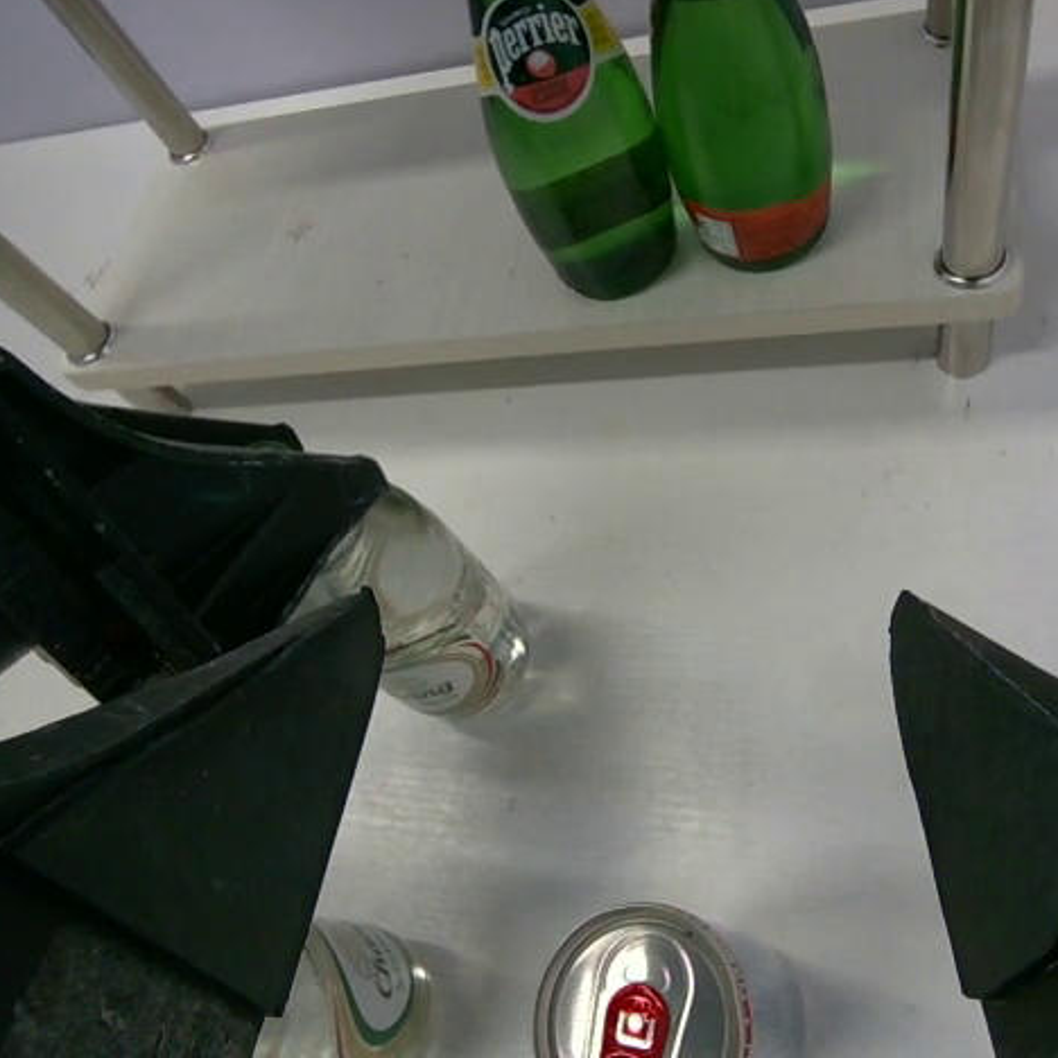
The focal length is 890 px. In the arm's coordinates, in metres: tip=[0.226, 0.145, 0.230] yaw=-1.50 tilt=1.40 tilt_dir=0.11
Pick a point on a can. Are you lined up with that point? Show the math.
Can: at (640, 984)
Going straight down, the gripper lands at: (805, 840)
Error right in the picture ≈ -0.026 m
Error up in the picture ≈ -0.052 m
Picture right, in the arm's axes = (cos(yaw), sin(yaw)) = (cos(-1.50), sin(-1.50)) = (0.071, -0.997)
Picture up, in the arm's axes = (-sin(yaw), cos(yaw)) = (0.997, 0.071)
Move = error right × picture right + error up × picture up = -0.026 × (0.071, -0.997) + (-0.052) × (0.997, 0.071) = (-0.054, 0.022) m
Goal = tip + move = (0.226, 0.145) + (-0.054, 0.022) = (0.172, 0.167) m
Distance to move = √((-0.054)² + 0.022²) = 0.058 m
Lined up (within 0.02 m)? 0.058 ≥ 0.02, so no
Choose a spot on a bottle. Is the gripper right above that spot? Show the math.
Bottle: at (570, 125)
Going straight down, the gripper lands at: (805, 840)
Error right in the picture ≈ -0.049 m
Error up in the picture ≈ 0.230 m
Picture right, in the arm's axes = (cos(yaw), sin(yaw)) = (cos(-1.50), sin(-1.50)) = (0.071, -0.997)
Picture up, in the arm's axes = (-sin(yaw), cos(yaw)) = (0.997, 0.071)
Move = error right × picture right + error up × picture up = -0.049 × (0.071, -0.997) + 0.230 × (0.997, 0.071) = (0.226, 0.065) m
Goal = tip + move = (0.226, 0.145) + (0.226, 0.065) = (0.452, 0.210) m
Distance to move = √(0.226² + 0.065²) = 0.235 m
Lined up (within 0.02 m)? 0.235 ≥ 0.02, so no
